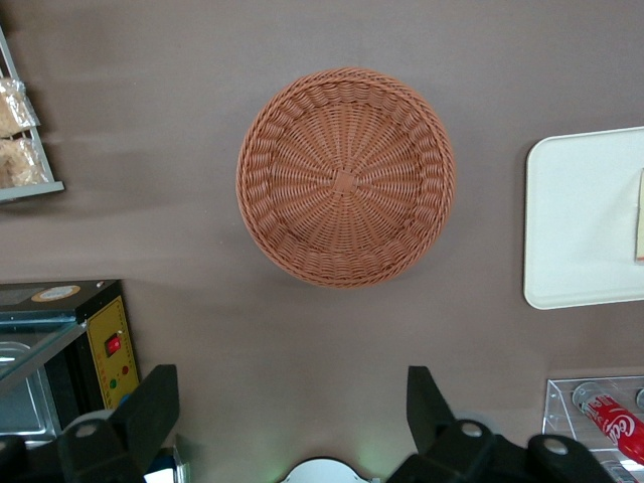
[request] Measure point x=355, y=92 to point x=583, y=290, straight line. Report lengths in centimetres.
[reply] 46.8 centimetres
[request] Can you measure point x=156, y=29 to point x=381, y=447? Report lengths in centimetres.
[reply] 75.6 centimetres
[request] Which is nearest the camera out of point x=381, y=447 and point x=277, y=243?
[reply] point x=277, y=243
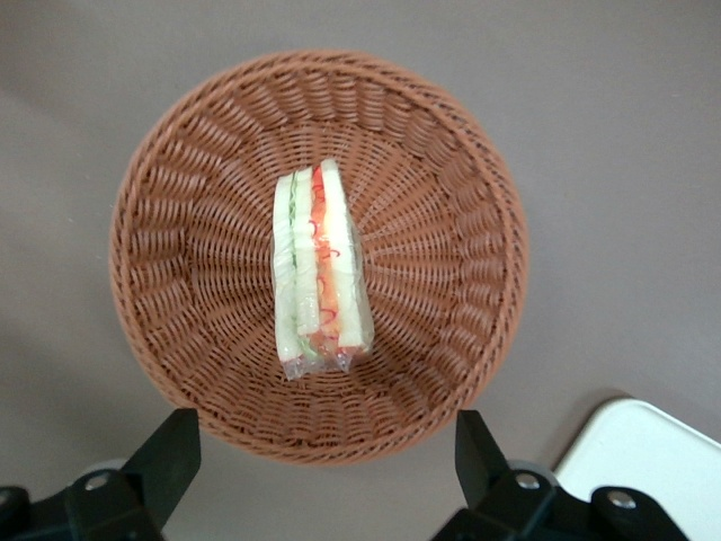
[request] Measure point x=514, y=425 to point x=92, y=448, straight line. Report lengths in centimetres.
[reply] 36.9 centimetres
[request] Can you measure point x=148, y=396 to point x=409, y=424? Report lengths in centimetres.
[reply] 22.6 centimetres
